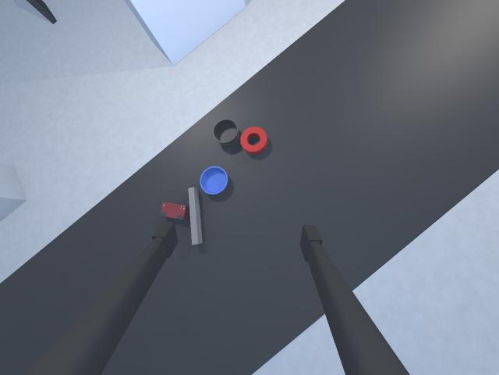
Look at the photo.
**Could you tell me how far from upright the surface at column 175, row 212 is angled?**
90 degrees

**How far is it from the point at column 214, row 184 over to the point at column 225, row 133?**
13.6 cm

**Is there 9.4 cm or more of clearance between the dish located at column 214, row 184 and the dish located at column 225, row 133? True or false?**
false

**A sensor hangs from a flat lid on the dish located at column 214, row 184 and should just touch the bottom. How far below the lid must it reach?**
1.5 cm

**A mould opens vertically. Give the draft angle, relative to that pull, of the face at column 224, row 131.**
89 degrees

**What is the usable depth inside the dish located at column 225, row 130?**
2.0 cm

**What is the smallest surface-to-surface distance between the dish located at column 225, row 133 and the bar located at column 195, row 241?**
12.5 cm

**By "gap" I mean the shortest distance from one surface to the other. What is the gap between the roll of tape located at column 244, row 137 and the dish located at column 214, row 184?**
7.0 cm

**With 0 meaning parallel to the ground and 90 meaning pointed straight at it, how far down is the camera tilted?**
75 degrees

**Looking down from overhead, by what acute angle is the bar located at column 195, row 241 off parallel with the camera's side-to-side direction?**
82 degrees

